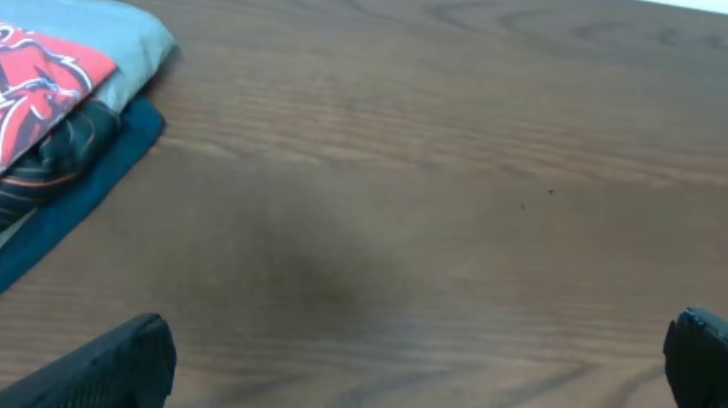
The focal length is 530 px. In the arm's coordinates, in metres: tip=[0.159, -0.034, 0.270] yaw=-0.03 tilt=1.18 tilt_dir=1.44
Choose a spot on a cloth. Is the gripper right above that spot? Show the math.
Cloth: at (60, 215)
Where the gripper would land: below the image
Error right in the image: about -0.194 m
Error up in the image: about 0.165 m
Image right, in the arm's axes = (cos(yaw), sin(yaw)) = (cos(-0.03), sin(-0.03)) = (1.000, -0.030)
Image up, in the arm's axes = (-sin(yaw), cos(yaw)) = (0.030, 1.000)
Move = error right * image right + error up * image up = -0.194 * (1.000, -0.030) + 0.165 * (0.030, 1.000) = (-0.189, 0.171) m
New position = tip + move = (0.159, -0.034) + (-0.189, 0.171) = (-0.030, 0.137) m
Distance to move = sqrt((-0.189)^2 + 0.171^2) = 0.255 m
Lined up (within 0.02 m)? 0.255 >= 0.02, so no
